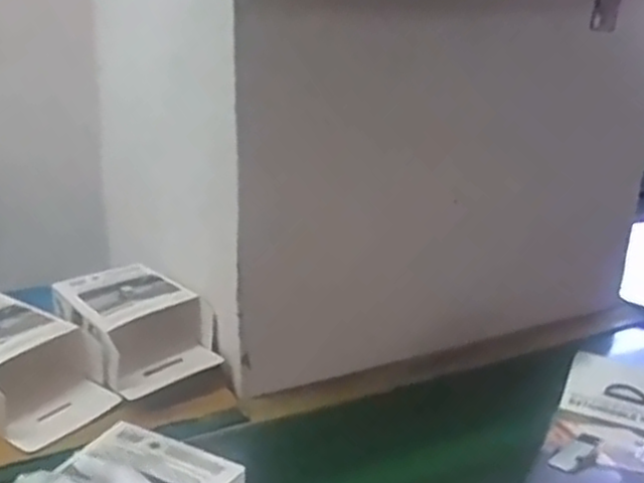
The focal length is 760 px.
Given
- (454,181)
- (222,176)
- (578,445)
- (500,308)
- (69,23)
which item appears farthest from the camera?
(69,23)

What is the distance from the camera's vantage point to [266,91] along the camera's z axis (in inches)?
37.94

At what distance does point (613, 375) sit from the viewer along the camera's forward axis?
2.844 ft

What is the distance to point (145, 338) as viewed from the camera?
1022mm

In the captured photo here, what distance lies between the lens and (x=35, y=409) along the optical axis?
90.7 cm

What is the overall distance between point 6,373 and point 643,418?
73.4 cm

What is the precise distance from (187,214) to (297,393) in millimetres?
279

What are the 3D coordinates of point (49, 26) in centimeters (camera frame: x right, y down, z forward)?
(-74.8, -58.9, 215.4)

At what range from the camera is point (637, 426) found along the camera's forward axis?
0.815 m

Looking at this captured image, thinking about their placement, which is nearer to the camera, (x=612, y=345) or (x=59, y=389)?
(x=59, y=389)

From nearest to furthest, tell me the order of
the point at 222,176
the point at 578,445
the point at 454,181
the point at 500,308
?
the point at 578,445 < the point at 222,176 < the point at 454,181 < the point at 500,308

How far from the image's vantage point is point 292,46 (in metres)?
0.914

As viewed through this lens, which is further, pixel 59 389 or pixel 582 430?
pixel 59 389

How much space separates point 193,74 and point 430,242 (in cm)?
53.9

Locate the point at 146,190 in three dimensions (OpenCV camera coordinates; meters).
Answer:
(-0.247, -0.071, 1.086)

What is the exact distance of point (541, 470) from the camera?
2.432 feet

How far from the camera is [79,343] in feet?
3.140

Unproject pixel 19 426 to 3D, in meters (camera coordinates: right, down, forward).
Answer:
(-0.348, 0.213, 0.877)

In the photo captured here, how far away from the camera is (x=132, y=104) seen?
1.022 m

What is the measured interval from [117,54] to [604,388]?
727 millimetres

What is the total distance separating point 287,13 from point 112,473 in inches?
22.13

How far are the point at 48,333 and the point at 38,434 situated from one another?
5.06 inches

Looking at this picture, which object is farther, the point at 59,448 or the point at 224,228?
the point at 224,228
